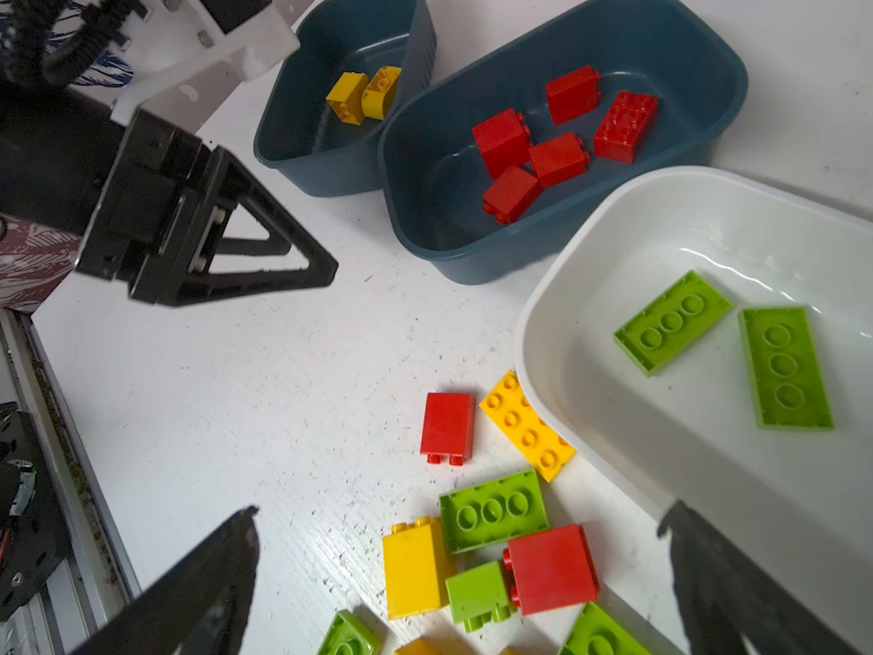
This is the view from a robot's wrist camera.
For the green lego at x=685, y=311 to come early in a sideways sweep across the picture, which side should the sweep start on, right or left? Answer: Right.
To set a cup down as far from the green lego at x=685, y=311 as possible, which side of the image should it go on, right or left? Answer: Left.
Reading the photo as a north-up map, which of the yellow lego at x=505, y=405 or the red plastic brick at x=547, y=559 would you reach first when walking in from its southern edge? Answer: The red plastic brick.
